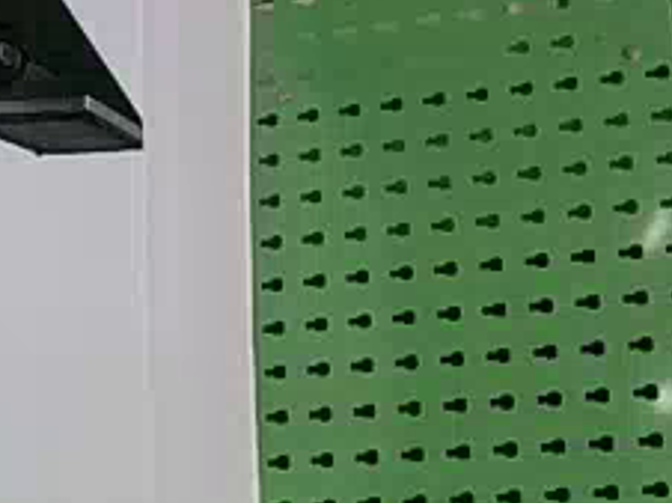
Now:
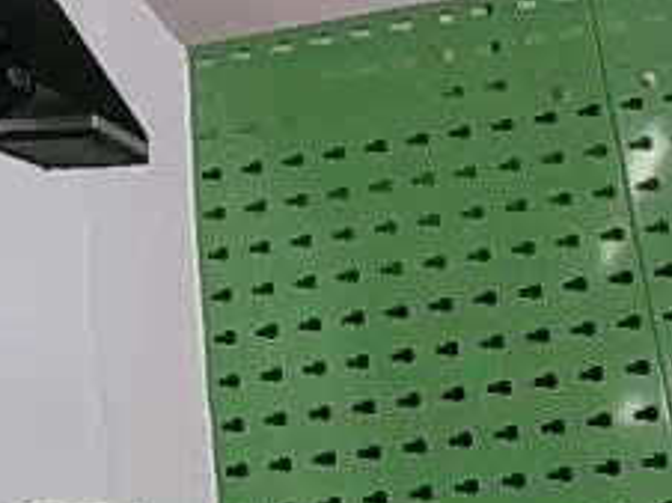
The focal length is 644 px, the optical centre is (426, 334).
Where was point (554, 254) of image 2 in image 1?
[611, 220]
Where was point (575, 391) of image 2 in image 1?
[622, 360]
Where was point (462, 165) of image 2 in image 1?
[521, 123]
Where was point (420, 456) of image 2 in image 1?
[460, 416]
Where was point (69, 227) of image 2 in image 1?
[129, 159]
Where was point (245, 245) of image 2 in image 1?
[297, 193]
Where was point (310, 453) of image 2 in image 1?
[350, 405]
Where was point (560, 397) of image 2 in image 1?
[607, 365]
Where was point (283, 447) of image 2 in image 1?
[324, 397]
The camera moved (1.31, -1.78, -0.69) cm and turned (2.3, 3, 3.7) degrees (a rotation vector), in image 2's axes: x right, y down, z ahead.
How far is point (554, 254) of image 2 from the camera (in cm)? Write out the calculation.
Match in image 1: (611, 220)
Lens distortion: small
Without the rotation = (611, 220) rotated by (-2.3, -3, -3.7) degrees = (567, 237)
Disparity in y = 237 - 254 = -17 px
Pixels from centre = 237 - 334 = -97 px
Depth = (focal length × move down - pixels from centre × move ahead) / disparity = (644 × (-1.78) - (-97) × (-0.69)) / (-17) = (-1146.32 - 66.93) / (-17) = -1213.25 / (-17) = 71.4 cm
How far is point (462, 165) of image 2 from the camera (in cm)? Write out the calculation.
Match in image 1: (521, 123)
Lens distortion: small
Without the rotation = (521, 123) rotated by (-2.3, -3, -3.7) degrees = (473, 148)
Disparity in y = 148 - 165 = -17 px
Pixels from centre = 148 - 334 = -186 px
Depth = (focal length × move down - pixels from centre × move ahead) / disparity = (644 × (-1.78) - (-186) × (-0.69)) / (-17) = (-1146.32 - 128.34) / (-17) = -1274.66 / (-17) = 75.0 cm
